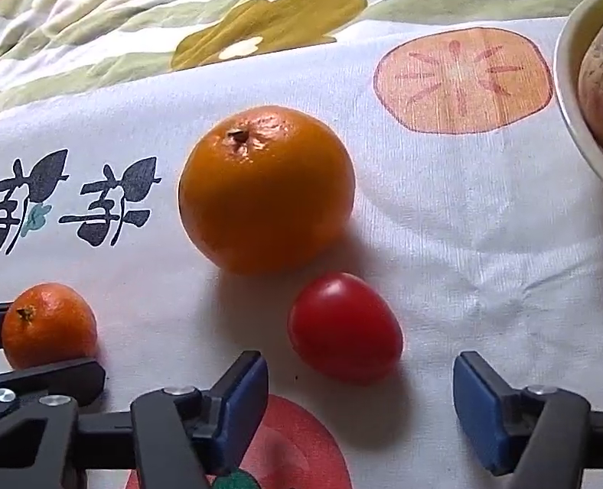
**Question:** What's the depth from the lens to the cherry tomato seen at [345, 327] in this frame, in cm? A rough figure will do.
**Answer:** 16 cm

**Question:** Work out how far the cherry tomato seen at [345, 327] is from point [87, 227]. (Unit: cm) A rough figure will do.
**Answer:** 15 cm

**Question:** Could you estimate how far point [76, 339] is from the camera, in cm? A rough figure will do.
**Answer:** 19 cm

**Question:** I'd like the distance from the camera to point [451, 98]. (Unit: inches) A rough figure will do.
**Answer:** 9 in

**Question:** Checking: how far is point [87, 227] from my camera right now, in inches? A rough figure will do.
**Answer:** 10 in

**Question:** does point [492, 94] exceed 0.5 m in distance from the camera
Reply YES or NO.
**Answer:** NO

